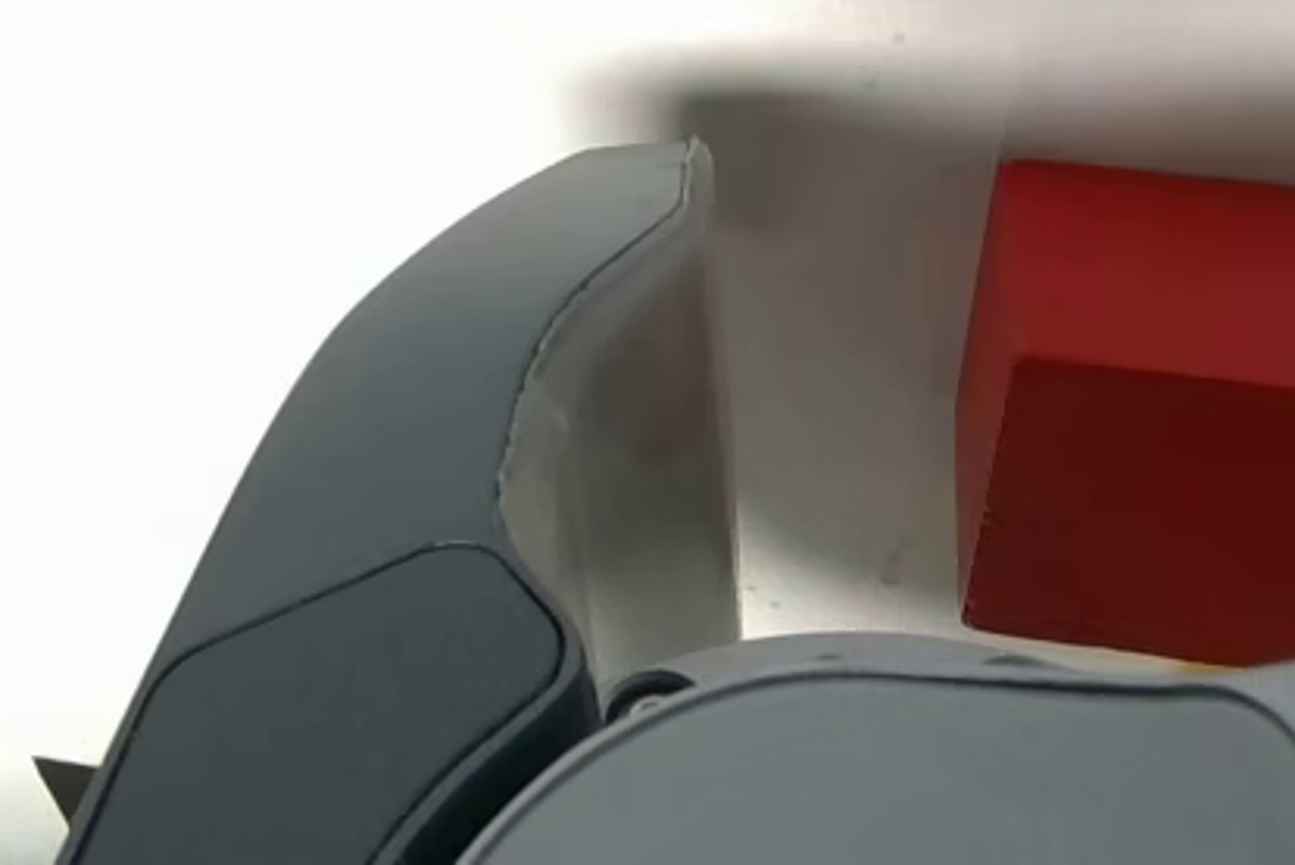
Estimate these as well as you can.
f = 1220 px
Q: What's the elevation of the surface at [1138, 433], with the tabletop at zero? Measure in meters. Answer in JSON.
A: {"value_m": 0.040}
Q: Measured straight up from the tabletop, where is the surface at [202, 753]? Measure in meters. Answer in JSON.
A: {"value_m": 0.100}
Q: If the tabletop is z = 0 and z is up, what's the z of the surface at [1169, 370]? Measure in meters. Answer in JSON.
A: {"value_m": 0.039}
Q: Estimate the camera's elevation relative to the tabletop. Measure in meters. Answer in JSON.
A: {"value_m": 0.135}
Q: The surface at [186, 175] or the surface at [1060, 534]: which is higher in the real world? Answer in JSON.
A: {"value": "surface at [1060, 534]"}
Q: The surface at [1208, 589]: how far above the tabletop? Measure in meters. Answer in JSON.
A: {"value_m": 0.042}
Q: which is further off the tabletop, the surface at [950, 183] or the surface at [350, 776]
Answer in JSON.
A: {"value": "surface at [350, 776]"}
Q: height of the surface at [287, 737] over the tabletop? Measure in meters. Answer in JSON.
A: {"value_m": 0.099}
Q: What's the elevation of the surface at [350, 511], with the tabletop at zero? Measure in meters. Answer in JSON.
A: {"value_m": 0.083}
